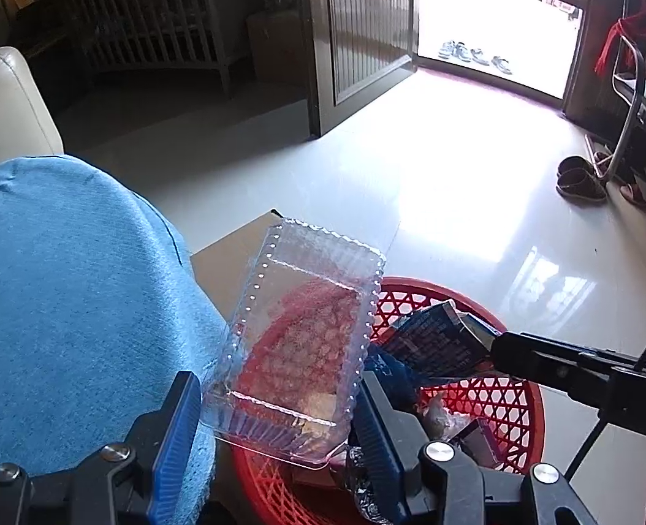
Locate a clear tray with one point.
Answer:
(303, 336)

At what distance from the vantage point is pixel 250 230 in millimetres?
537

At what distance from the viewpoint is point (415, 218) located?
3.855 feet

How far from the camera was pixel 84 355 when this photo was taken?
0.23 meters

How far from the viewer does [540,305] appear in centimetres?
95.4

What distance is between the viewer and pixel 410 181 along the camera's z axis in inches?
50.83

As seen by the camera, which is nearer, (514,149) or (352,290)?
(352,290)

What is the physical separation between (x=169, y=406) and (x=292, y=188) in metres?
1.23

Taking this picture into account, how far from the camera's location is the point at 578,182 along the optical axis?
123.5cm

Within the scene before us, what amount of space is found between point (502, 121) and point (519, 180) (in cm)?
47.4

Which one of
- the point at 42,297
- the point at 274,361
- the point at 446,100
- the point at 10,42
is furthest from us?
the point at 10,42

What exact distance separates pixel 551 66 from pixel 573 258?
1.41m

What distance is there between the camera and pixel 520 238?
3.659 feet

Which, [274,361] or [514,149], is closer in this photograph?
[274,361]

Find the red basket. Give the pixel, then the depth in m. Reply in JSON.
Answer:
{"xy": [511, 397], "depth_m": 0.280}

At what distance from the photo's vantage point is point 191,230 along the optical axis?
3.848 ft

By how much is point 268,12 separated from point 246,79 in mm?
407

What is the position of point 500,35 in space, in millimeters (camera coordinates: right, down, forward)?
(1095, -1338, 1751)

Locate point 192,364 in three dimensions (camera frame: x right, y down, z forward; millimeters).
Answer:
(-89, 70, 241)
